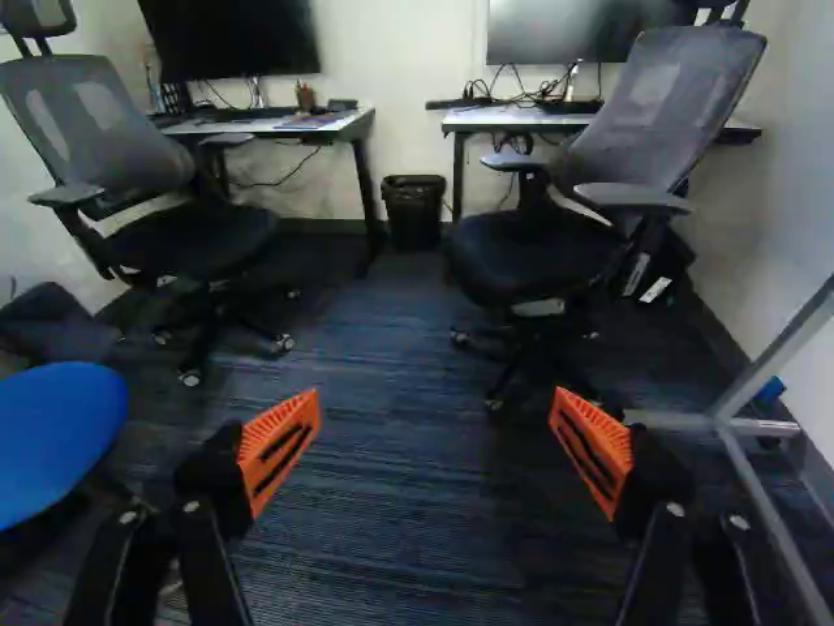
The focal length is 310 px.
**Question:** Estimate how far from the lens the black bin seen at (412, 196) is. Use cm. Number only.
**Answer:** 174.1

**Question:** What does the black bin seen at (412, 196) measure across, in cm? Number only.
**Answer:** 31.9

